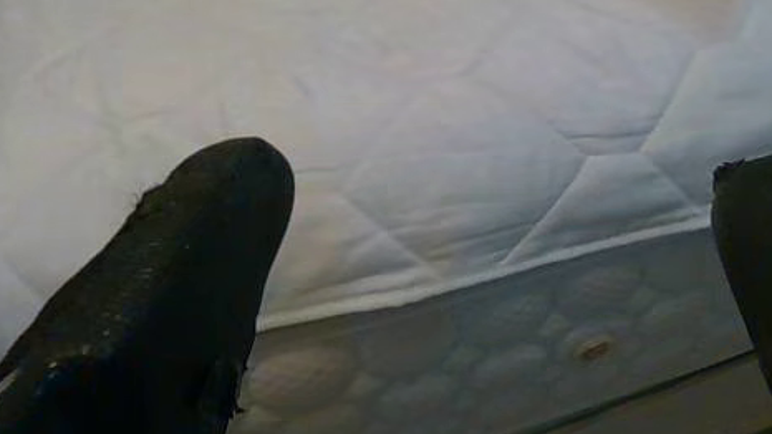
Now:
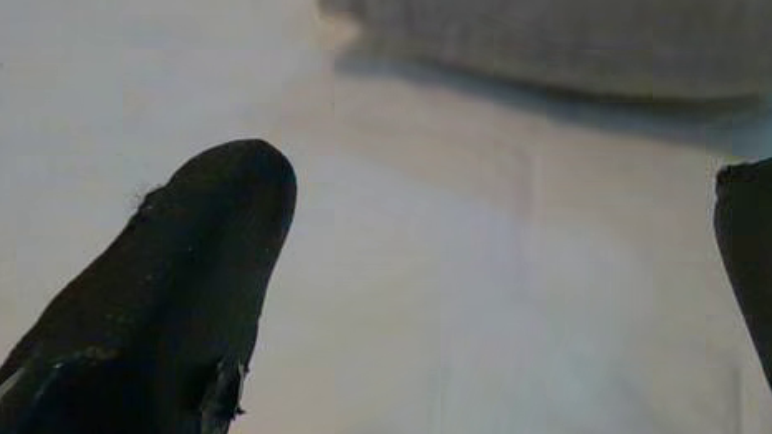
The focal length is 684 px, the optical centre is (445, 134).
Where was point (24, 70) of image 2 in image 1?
out of view
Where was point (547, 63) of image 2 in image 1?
out of view
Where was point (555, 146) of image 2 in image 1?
out of view
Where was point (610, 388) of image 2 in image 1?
[603, 41]
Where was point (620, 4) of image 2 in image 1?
out of view
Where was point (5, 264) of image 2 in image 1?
out of view
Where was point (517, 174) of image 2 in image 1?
out of view
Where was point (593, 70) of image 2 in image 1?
out of view
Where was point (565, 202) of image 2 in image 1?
out of view
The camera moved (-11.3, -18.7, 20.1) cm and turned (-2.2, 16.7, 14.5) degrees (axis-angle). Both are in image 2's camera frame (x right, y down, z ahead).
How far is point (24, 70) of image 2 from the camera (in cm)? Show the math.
In image 1: out of view, so can't triangulate
Depth ≈ 40.1 cm
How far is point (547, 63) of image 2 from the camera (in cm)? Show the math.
In image 1: out of view, so can't triangulate
Depth ≈ 32.2 cm
